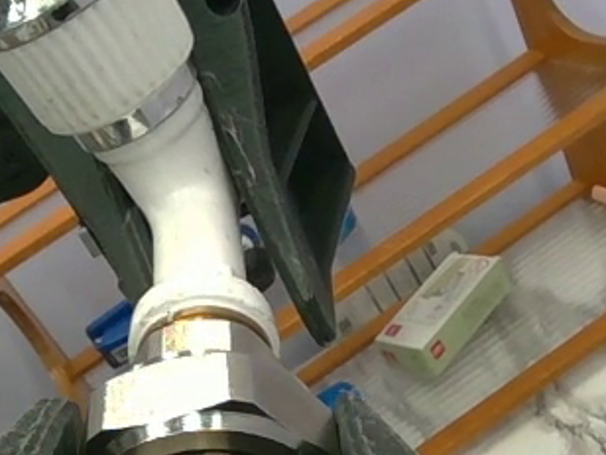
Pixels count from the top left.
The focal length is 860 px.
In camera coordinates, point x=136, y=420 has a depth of 12 centimetres.
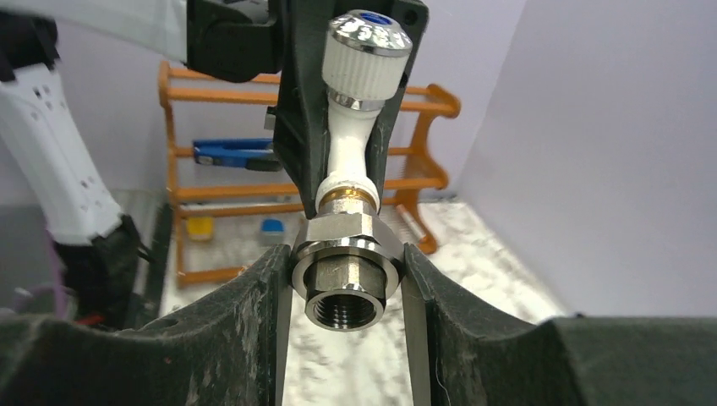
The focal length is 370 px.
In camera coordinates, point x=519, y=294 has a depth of 74 centimetres.
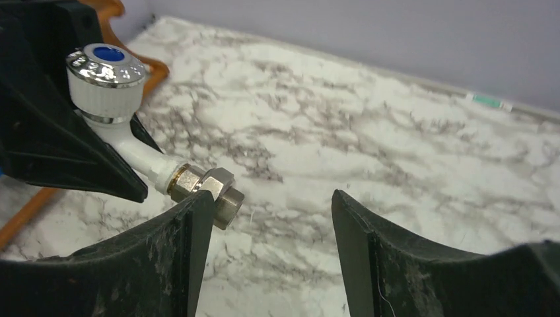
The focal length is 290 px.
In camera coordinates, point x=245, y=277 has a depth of 39 centimetres.
